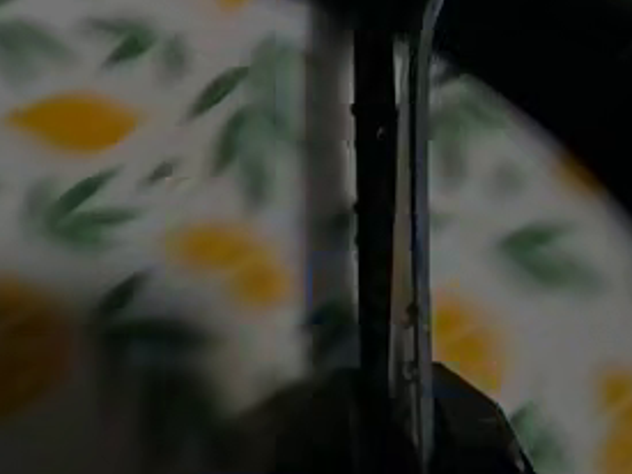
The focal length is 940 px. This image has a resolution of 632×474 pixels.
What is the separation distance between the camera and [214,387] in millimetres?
130

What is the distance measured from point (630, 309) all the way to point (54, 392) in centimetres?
8.9

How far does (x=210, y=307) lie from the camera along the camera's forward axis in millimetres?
139

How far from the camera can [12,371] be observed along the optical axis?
0.128 metres

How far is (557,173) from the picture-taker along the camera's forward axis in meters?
0.169

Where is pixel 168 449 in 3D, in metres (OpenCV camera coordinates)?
(-0.019, 0.028, 0.123)

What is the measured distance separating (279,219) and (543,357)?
1.84 inches

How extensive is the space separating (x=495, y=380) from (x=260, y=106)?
6.6cm

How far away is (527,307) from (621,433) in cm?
2.4

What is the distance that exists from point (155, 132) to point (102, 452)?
0.200 ft

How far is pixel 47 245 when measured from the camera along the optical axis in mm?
144

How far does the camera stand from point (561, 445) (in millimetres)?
129

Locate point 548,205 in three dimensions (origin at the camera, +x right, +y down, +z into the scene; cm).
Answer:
(4.0, -0.5, 16.2)

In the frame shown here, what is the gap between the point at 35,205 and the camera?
0.148 meters

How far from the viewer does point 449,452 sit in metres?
0.085

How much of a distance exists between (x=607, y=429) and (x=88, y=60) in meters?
0.108

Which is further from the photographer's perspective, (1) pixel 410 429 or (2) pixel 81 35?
(2) pixel 81 35

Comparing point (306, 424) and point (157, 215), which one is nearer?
point (306, 424)

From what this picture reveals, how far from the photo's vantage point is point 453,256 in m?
0.148

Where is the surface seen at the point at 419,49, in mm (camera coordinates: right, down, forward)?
(13, -24, 119)

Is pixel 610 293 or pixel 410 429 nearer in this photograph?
pixel 410 429
